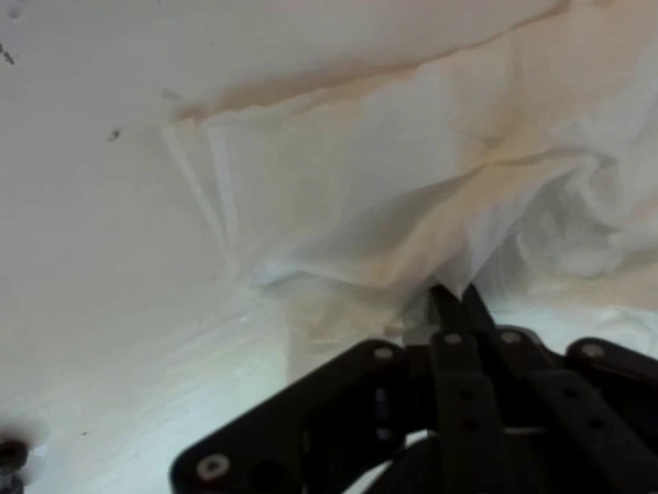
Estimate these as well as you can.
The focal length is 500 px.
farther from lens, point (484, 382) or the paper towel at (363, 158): the paper towel at (363, 158)
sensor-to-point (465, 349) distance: 12.0 centimetres
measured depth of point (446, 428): 8.7 centimetres
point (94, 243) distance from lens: 17.7 centimetres
